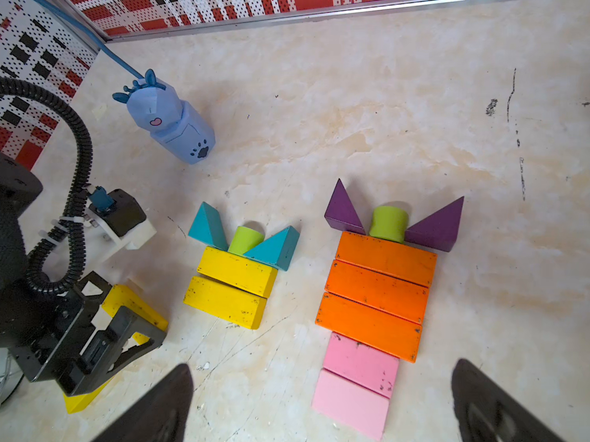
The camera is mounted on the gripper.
Question: As seen in the frame, on which horizontal side of the fingertips is the pink bar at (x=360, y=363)? Return JSON.
Answer: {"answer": "right"}

Question: The yellow block at (x=219, y=299) stays where it is. Does the pink bar need to be moved left or right to reach it? Return JSON.
Answer: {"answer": "left"}

Question: Picture the gripper moving 6.3 cm forward the way it points: would its fingertips end up short of the yellow block at (x=219, y=299)? Return JSON.
Answer: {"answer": true}

